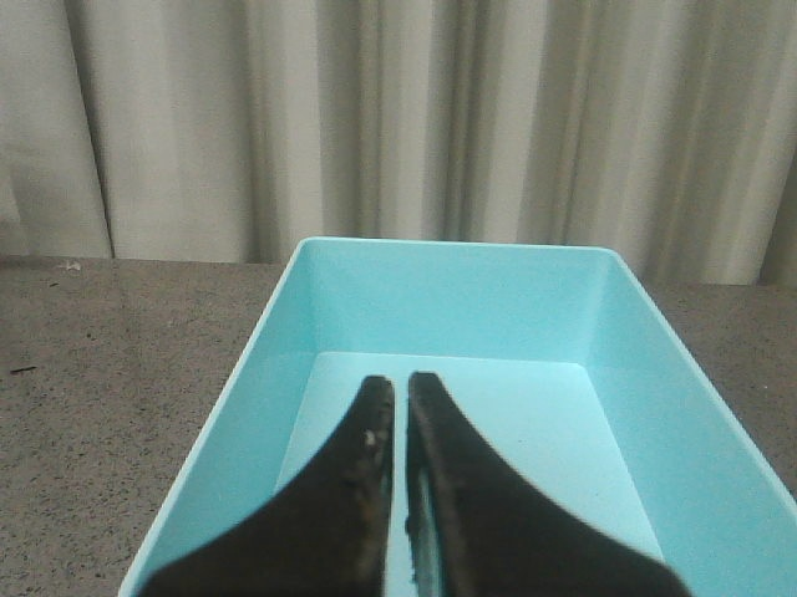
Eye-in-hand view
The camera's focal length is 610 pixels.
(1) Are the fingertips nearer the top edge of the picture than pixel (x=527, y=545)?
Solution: yes
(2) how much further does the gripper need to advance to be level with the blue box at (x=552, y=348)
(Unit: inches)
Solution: roughly 13.5 in
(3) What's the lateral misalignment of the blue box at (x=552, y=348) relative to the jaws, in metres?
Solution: right 0.128 m
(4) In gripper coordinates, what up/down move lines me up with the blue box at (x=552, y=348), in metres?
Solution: down 0.157 m
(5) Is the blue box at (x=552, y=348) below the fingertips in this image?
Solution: no
